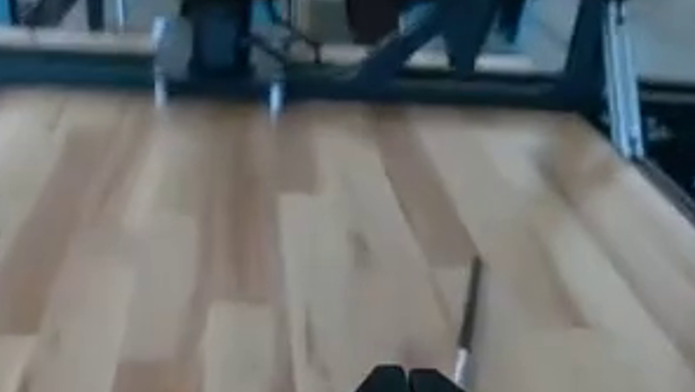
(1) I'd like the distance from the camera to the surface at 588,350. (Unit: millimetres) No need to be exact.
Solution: 414 mm.
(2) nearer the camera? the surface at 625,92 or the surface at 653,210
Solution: The surface at 653,210.
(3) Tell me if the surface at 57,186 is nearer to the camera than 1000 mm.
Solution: Yes.
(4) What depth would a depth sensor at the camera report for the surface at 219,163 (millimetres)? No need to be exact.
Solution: 593 mm.
